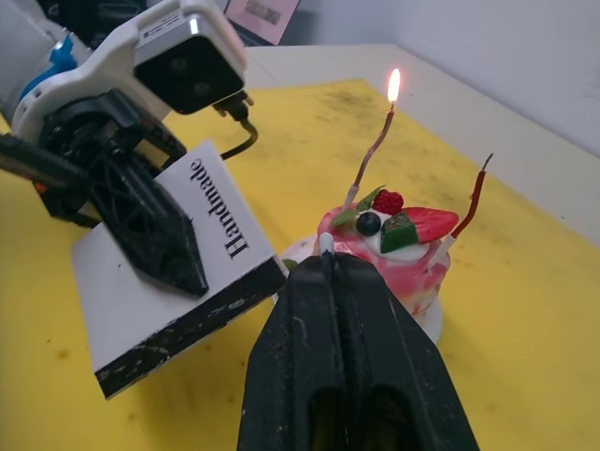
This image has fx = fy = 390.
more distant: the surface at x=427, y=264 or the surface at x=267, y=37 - The surface at x=267, y=37.
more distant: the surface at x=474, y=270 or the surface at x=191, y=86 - The surface at x=474, y=270.
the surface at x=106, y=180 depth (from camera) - 0.16 m.
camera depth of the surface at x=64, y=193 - 0.16 m.
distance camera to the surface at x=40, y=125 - 0.18 m.
